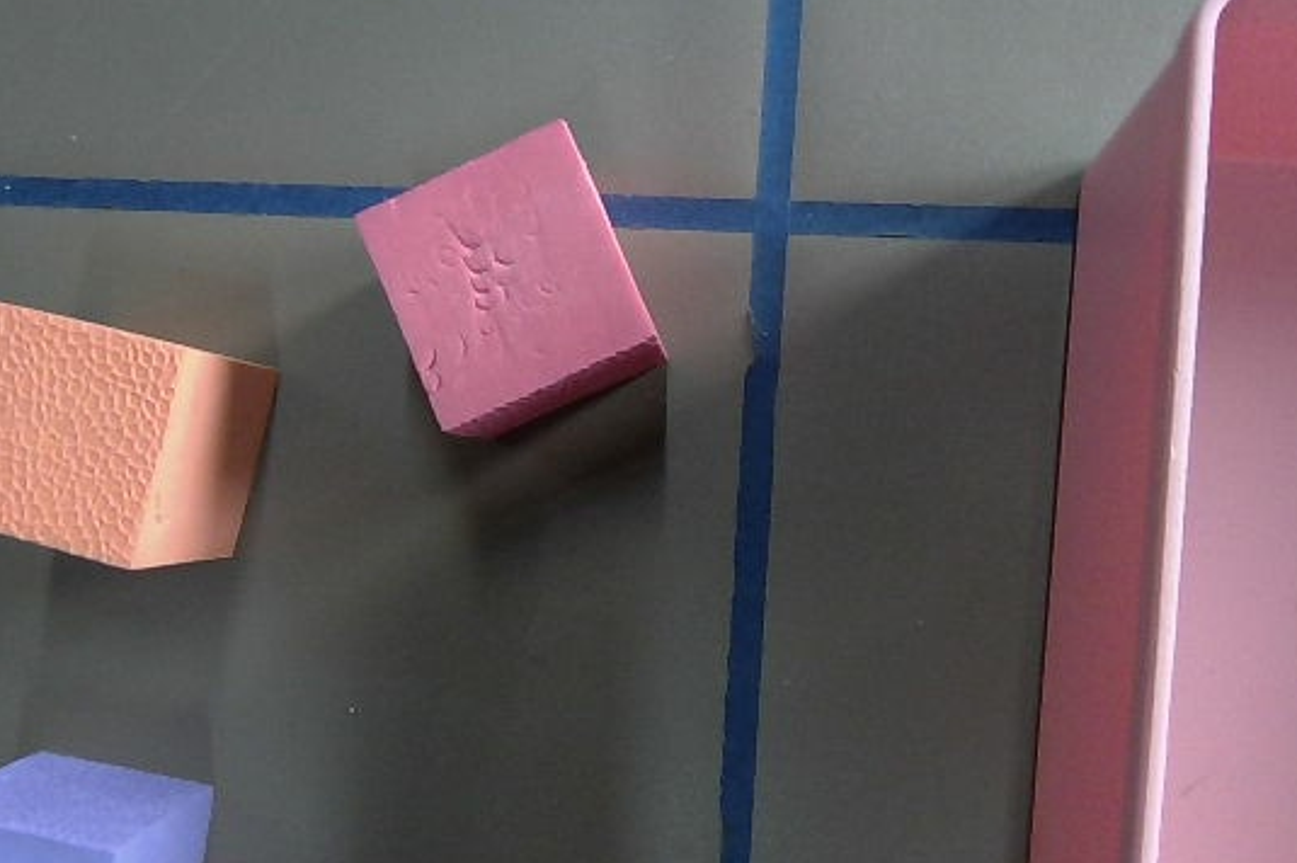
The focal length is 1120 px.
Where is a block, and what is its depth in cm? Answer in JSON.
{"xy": [507, 282], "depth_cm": 28.6}
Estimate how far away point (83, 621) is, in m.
0.357
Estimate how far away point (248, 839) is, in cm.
34.9
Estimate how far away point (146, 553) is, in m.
0.298
